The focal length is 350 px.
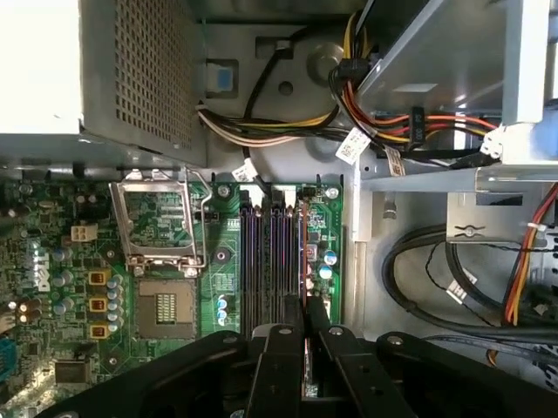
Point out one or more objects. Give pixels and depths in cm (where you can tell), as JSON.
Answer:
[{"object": "motherboard", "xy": [227, 288], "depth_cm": 23.5}, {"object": "cables", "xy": [411, 117]}]

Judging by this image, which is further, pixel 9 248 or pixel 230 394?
pixel 9 248

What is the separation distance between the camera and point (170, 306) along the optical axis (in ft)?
0.769

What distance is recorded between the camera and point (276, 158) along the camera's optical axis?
9.37 inches

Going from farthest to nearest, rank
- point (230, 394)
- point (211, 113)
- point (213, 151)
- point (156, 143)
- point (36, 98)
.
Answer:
point (213, 151)
point (211, 113)
point (156, 143)
point (230, 394)
point (36, 98)

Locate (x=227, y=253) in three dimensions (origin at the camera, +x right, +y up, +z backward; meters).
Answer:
(-0.035, -0.028, -0.233)

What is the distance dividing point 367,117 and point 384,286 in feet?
0.393

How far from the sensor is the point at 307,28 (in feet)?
0.754

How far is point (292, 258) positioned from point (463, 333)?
12.7 centimetres

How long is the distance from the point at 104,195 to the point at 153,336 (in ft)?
0.333

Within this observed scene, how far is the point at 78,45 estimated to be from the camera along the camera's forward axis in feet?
0.278

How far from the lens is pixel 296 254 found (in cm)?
23.3

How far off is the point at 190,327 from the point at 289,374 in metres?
0.165

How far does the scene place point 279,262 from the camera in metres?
0.228

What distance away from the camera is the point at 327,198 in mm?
232

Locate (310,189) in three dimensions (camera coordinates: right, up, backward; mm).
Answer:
(21, 16, -228)

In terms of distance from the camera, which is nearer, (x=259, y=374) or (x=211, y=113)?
(x=259, y=374)

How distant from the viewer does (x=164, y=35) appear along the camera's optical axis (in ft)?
0.488
